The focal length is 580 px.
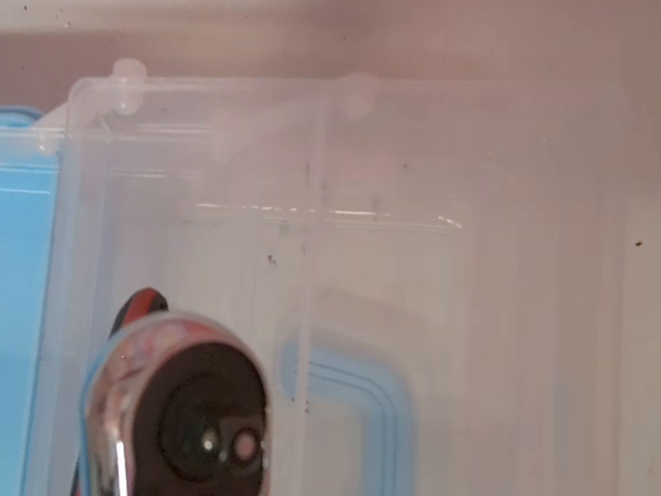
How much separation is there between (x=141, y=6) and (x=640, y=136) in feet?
0.749

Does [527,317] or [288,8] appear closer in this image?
[527,317]

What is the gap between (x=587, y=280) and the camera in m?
0.275

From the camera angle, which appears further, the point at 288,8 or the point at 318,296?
the point at 288,8

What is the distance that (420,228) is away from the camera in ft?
0.900

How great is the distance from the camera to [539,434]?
26.1cm

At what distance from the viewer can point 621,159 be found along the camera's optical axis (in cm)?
28.7

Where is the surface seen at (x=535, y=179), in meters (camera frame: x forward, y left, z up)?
(0.283, -0.081, 0.025)

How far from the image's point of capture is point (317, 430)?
0.828ft

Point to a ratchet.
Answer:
(187, 450)

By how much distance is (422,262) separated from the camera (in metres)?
0.271

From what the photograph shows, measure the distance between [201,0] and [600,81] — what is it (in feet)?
0.589

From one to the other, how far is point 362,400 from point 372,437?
0.015 m

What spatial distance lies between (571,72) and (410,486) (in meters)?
0.180

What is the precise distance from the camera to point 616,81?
29.4 centimetres

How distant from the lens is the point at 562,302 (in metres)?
0.273

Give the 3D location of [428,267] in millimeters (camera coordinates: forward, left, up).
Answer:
(271, -38, -9)
